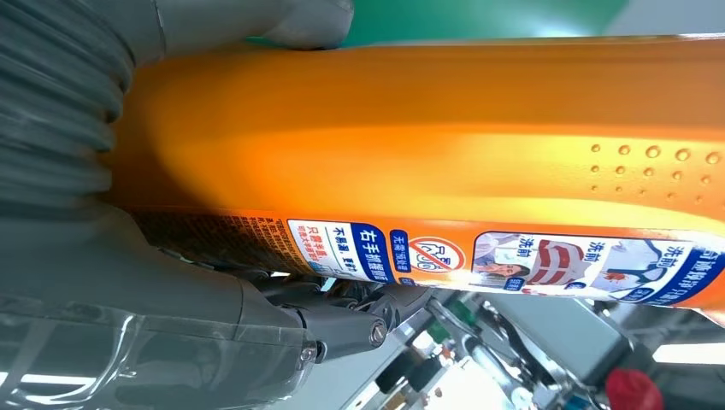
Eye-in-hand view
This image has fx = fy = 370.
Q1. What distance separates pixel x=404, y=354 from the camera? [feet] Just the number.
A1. 7.4

